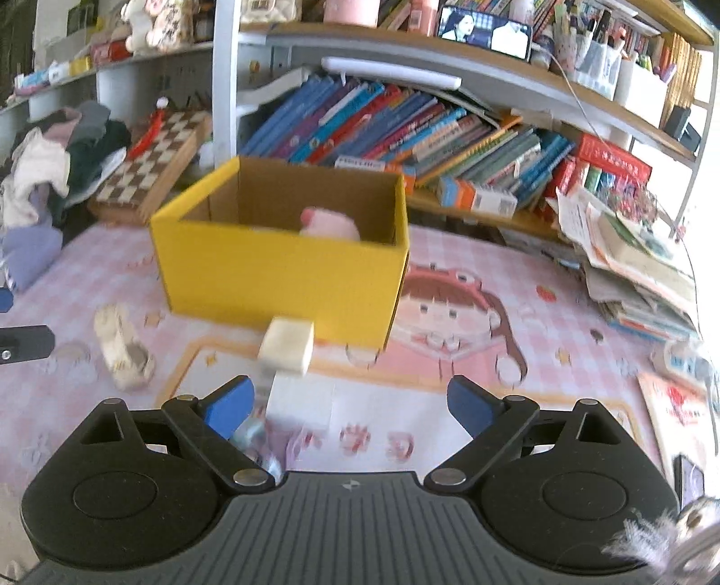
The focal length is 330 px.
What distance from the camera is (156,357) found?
0.291 meters

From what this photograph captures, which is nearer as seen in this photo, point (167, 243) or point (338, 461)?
point (338, 461)

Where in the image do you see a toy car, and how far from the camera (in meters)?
(124,351), 0.222 meters

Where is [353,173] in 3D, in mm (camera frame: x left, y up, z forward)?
(-8, 168, 429)

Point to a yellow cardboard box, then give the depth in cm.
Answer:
(279,275), 28.6 cm

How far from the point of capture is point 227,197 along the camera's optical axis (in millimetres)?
425

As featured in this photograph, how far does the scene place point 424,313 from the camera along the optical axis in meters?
0.387

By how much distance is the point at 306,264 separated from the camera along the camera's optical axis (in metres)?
0.276

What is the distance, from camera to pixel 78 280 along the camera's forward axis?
361 mm

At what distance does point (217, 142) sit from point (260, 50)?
278 mm

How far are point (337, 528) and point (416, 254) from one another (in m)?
0.471

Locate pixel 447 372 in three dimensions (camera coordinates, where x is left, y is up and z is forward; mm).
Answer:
(-99, -73, 321)

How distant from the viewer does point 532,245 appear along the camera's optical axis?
0.572m

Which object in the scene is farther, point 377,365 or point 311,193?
point 311,193

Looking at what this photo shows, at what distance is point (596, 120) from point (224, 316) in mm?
926

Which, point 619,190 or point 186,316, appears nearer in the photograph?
point 186,316

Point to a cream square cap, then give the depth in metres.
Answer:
(288, 344), 0.290 metres

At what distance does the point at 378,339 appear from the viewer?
12.79 inches

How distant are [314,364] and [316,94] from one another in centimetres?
49.8

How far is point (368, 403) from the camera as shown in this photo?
0.284 m
